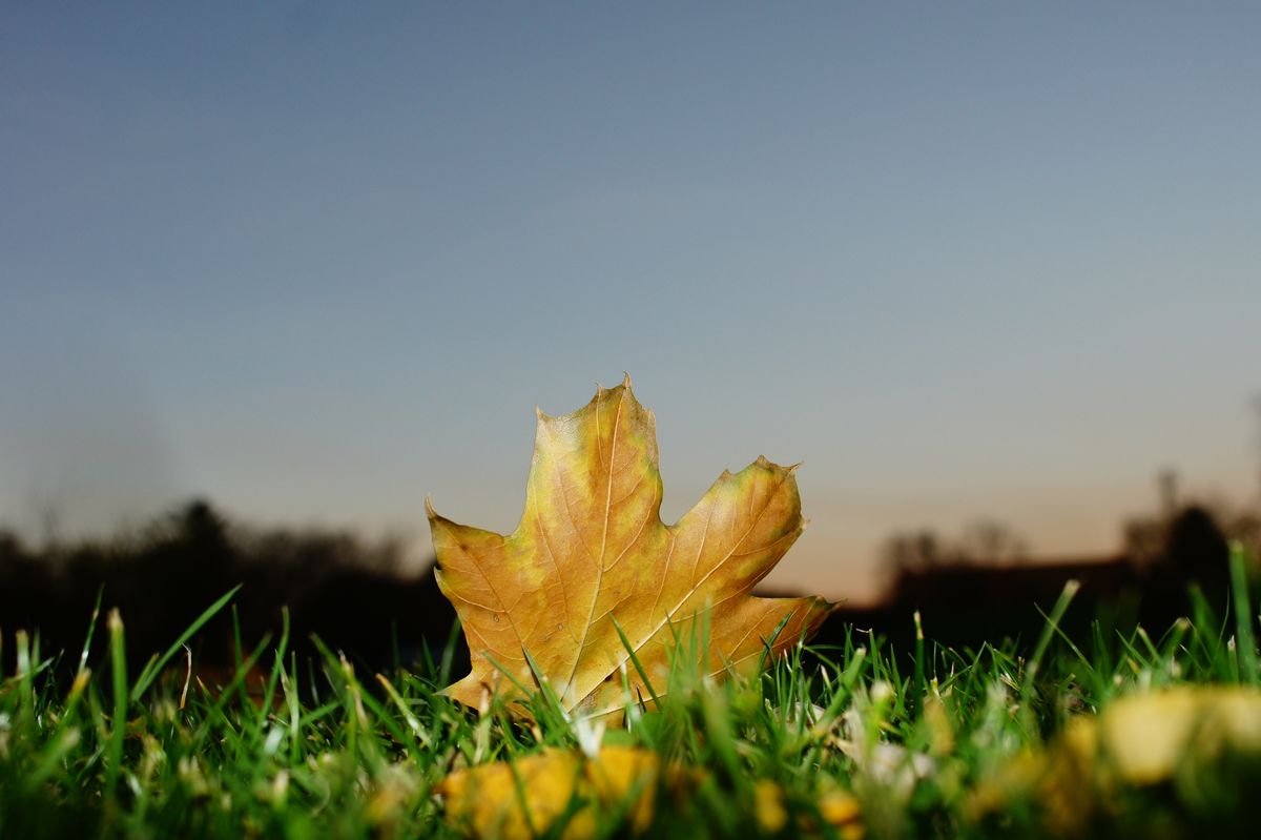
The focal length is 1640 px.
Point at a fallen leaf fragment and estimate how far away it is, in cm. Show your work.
Location: (616, 570)
Endpoints: (456, 605), (801, 529)
Span in pixels = √((801 - 456)² + (605 - 529)²) = 353 px
True span ≈ 10.5 cm
Depth = focal length × true span / span in pixels = 1640 × 10.5 / 353 = 48.8 cm
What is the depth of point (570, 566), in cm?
48.8
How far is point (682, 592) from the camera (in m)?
0.496
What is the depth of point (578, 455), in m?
0.484
